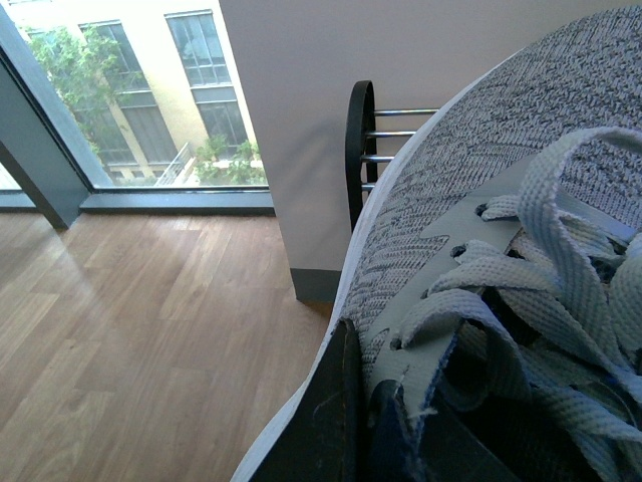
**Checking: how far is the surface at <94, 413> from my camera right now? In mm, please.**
Close to 809mm.

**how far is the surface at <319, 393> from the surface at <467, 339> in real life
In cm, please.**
Around 3.2cm, point to point.

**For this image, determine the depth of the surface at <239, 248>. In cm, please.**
Around 109.8cm.

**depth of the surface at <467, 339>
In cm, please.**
Around 8.0cm.

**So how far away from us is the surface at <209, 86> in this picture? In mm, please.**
Roughly 1052mm.

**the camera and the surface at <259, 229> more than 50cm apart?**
Yes

